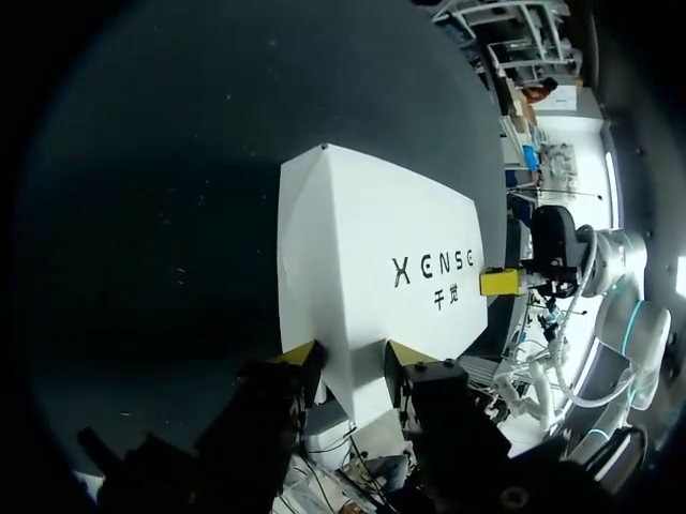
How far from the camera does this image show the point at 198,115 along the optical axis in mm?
82

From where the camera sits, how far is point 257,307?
0.124m

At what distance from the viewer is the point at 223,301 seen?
0.358 feet

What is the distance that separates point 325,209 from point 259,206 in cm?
4.6

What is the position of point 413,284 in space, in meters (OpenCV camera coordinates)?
(0.035, 0.011, 0.126)

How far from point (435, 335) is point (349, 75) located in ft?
0.727

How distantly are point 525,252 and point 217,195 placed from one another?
1457 millimetres

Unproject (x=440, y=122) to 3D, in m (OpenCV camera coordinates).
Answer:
(0.118, -0.193, 0.246)

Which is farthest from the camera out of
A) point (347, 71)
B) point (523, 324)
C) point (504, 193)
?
point (523, 324)

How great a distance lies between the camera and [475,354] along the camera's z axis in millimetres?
1082

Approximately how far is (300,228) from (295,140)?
2.58 inches

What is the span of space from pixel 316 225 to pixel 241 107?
0.090m

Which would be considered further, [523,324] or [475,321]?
[523,324]

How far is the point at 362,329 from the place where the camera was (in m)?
0.103

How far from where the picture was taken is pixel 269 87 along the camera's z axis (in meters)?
0.105

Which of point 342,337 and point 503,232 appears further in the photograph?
point 503,232

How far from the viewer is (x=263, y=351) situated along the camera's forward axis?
0.418ft

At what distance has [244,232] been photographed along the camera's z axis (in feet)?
0.374

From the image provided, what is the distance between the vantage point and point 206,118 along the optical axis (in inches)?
3.37

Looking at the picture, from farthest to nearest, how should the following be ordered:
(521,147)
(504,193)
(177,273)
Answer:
(521,147) → (504,193) → (177,273)

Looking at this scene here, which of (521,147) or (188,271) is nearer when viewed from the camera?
(188,271)

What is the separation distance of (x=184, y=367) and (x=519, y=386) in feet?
7.626

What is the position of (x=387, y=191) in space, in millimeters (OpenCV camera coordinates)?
(18, -39, 115)
